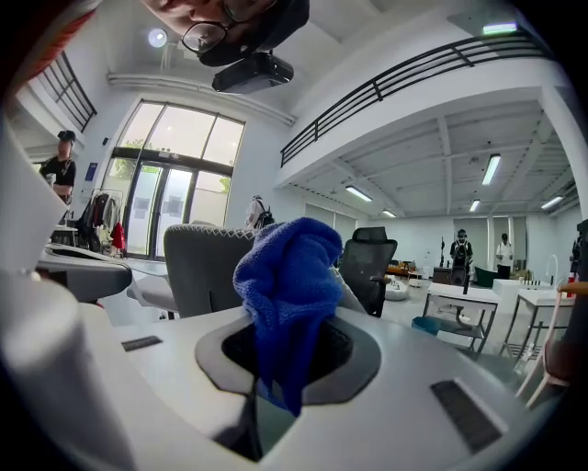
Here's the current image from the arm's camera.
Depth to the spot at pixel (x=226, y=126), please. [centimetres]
around 352.2 centimetres
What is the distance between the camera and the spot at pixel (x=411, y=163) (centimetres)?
around 229.1 centimetres
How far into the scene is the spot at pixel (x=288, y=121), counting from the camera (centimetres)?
around 408.2 centimetres
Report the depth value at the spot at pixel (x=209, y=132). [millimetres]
around 3237 millimetres
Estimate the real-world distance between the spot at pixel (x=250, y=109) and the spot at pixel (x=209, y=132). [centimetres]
around 155.2 centimetres
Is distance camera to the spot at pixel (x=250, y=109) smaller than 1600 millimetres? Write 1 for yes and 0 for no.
0
